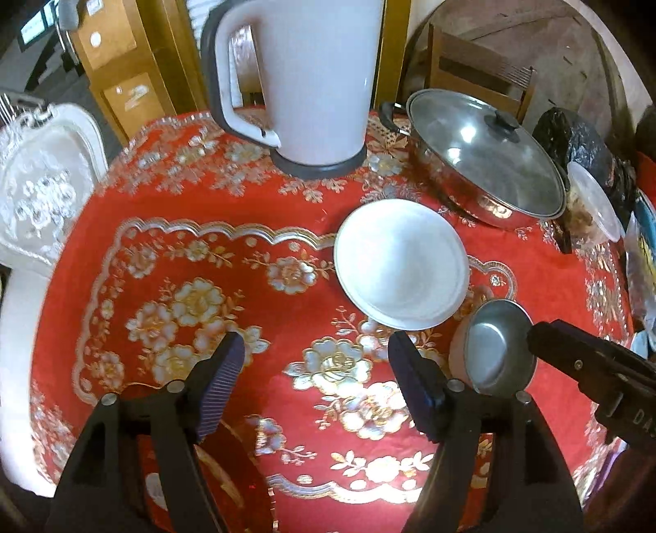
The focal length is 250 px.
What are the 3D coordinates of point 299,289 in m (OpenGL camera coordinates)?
(-0.016, -0.020, -0.255)

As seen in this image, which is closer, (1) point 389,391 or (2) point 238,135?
(1) point 389,391

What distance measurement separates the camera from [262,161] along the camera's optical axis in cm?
33.8

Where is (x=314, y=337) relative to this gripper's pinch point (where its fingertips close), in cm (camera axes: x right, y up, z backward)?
(-0.1, -3.1, -10.5)

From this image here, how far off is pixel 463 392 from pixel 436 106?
0.399 metres

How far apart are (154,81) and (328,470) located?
44.00 inches

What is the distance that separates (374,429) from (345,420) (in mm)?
29

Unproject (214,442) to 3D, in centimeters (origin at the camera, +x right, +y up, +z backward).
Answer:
(-9.8, -16.8, -18.8)

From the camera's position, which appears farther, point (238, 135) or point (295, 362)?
point (238, 135)

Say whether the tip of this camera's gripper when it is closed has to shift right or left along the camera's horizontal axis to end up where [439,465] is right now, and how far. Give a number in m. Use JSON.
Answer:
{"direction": "right", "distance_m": 0.032}

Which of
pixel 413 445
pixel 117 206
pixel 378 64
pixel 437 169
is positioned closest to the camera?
pixel 413 445

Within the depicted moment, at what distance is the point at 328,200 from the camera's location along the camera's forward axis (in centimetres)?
30.4

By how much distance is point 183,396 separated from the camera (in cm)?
7.1

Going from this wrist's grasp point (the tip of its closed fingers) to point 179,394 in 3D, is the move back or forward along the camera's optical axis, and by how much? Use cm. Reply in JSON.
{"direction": "back", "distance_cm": 6.0}

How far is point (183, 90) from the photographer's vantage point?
26.89 inches

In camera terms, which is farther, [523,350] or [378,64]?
[378,64]

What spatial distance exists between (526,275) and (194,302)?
41.8 cm

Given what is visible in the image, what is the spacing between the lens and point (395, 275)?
25.3 centimetres

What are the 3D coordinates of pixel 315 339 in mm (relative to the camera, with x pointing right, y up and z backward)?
(0, -67, -235)

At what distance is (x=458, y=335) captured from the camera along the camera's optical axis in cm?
20.0

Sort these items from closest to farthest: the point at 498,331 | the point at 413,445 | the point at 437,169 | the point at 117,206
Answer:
the point at 413,445 → the point at 498,331 → the point at 437,169 → the point at 117,206

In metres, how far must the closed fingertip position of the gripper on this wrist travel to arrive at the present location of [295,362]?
0.110

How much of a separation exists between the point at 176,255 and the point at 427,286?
28.8cm

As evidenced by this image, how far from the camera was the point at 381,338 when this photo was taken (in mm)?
233

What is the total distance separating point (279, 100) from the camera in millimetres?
229

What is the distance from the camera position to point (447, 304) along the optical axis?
0.204 metres

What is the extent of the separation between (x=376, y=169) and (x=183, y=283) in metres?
0.289
